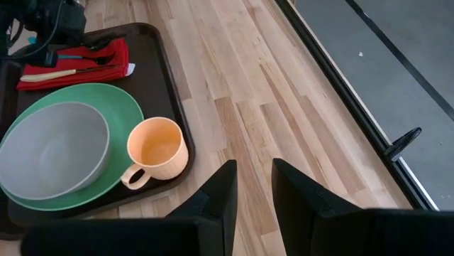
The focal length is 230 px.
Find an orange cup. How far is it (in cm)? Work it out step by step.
Location: (157, 144)
Opposite edges: (141, 122), (158, 178)
Size in the image = √((158 − 141)² + (178 − 122)²) = 59 px
Real size ≈ 9.9 cm
Distance = focal length × real size / size in the image = 230 × 9.9 / 59 = 38.6 cm
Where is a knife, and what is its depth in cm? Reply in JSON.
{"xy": [32, 78], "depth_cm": 50.0}
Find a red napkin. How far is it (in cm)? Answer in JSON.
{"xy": [117, 47], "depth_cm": 55.8}
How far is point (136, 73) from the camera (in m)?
0.540
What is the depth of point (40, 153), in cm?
42.2
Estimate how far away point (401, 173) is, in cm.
42.5
